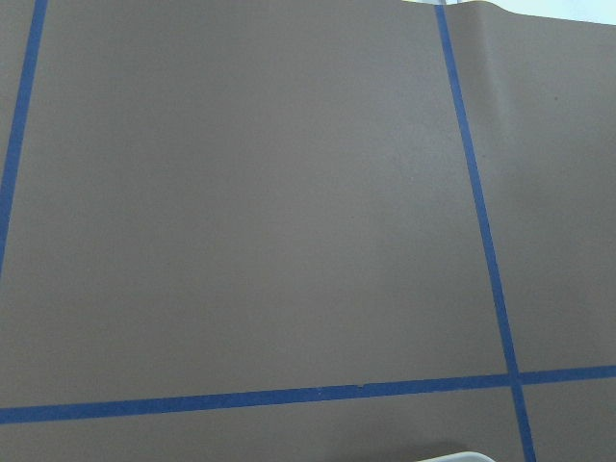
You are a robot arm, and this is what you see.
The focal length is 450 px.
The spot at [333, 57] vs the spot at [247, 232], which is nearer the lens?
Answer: The spot at [247, 232]
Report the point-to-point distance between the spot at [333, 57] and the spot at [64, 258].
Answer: About 304 millimeters
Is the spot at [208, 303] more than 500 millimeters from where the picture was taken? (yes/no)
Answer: No
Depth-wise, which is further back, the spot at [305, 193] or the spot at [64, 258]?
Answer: The spot at [305, 193]
